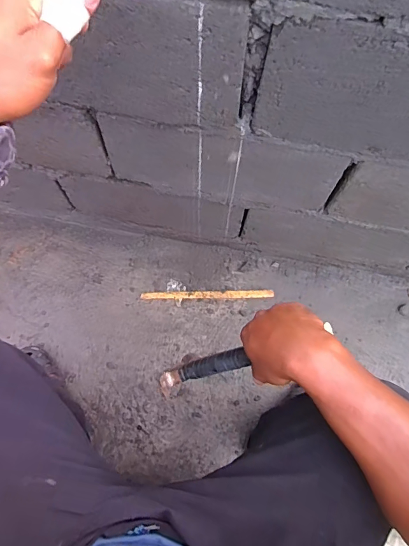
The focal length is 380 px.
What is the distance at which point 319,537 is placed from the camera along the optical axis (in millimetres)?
397

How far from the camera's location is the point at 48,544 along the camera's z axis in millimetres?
446

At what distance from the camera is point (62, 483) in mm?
464

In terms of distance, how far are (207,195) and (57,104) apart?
0.306 m

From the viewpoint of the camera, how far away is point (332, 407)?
36.1 centimetres

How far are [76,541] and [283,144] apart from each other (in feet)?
1.951

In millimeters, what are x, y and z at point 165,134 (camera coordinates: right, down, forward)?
(-61, -216, 595)

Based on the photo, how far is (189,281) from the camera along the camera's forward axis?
977mm

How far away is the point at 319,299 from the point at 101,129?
2.161ft

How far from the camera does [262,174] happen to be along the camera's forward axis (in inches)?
26.04

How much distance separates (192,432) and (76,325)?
0.384 metres

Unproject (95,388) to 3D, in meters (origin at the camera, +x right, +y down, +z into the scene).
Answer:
(-0.258, 0.275, 0.903)

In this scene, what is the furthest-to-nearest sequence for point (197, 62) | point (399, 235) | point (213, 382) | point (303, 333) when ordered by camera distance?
point (213, 382) > point (399, 235) > point (197, 62) > point (303, 333)

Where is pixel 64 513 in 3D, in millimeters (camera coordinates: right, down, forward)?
(-169, 290, 459)

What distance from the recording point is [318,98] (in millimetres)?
473

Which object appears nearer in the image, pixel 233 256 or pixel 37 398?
pixel 37 398

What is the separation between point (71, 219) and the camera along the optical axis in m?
1.017

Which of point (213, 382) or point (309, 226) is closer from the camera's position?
point (309, 226)

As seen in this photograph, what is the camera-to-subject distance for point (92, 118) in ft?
1.937

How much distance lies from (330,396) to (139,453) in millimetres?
648

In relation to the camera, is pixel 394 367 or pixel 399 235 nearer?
pixel 399 235

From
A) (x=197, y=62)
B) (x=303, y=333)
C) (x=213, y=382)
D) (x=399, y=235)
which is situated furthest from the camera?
(x=213, y=382)

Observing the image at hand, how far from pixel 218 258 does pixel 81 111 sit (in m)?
0.521
